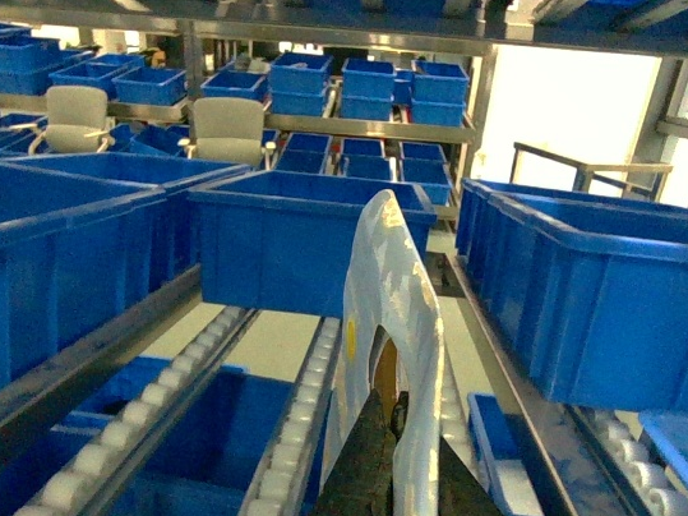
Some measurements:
extra depth of the point at (582, 319) over the point at (411, 265): 0.38 m.
the point at (406, 253) camera distance: 0.10 m.
the point at (289, 270) z-depth: 0.74 m.
further back: the point at (123, 233) or the point at (67, 17): The point at (67, 17).
